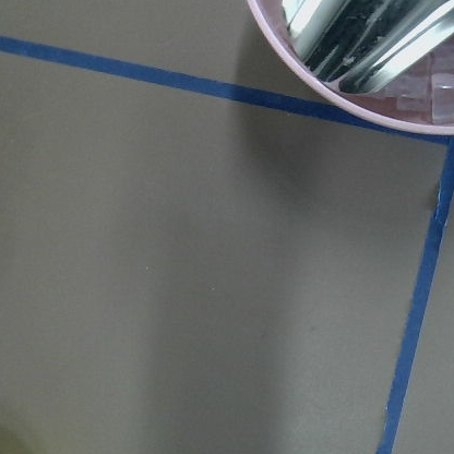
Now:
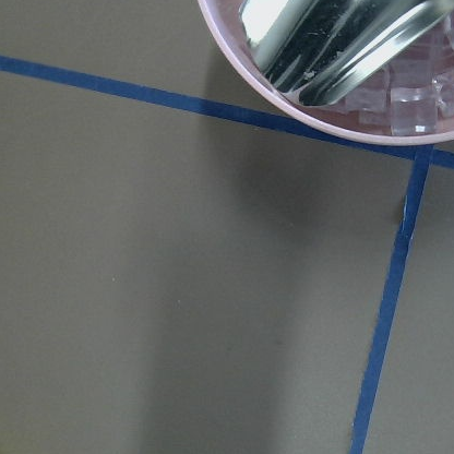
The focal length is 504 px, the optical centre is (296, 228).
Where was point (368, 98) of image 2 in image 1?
[408, 85]
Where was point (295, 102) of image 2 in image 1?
[334, 87]
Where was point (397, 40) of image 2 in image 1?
[443, 26]
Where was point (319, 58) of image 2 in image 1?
[359, 43]
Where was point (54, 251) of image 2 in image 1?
[86, 239]
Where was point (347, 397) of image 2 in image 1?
[381, 382]
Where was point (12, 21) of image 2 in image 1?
[37, 5]
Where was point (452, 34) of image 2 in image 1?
out of view
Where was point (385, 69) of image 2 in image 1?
[428, 54]
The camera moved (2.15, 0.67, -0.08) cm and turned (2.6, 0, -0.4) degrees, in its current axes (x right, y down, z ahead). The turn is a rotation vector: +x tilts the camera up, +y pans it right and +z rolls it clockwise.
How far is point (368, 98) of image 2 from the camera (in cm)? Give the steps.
Same point in image 1: (408, 85)
Lens distortion: small
With the camera's turn undone = (408, 85) rotated by (-2.6, 0, 0.4) degrees = (408, 110)
Parallax in x = 408 − 368 = 40 px
Pixels from centre = 408 − 296 = 112 px
Depth = (focal length × move right − pixels from centre × move ahead) / parallax = (504 × 2.15 − 112 × (-0.08)) / 40 = (1083.6 − (-8.96)) / 40 = 1092.56 / 40 = 27.3 cm
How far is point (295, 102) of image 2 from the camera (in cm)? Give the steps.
Same point in image 1: (334, 87)
Lens distortion: small
With the camera's turn undone = (334, 87) rotated by (-2.6, 0, 0.4) degrees = (334, 112)
Parallax in x = 334 − 295 = 39 px
Pixels from centre = 334 − 296 = 38 px
Depth = (focal length × move right − pixels from centre × move ahead) / parallax = (504 × 2.15 − 38 × (-0.08)) / 39 = (1083.6 − (-3.04)) / 39 = 1086.64 / 39 = 27.9 cm
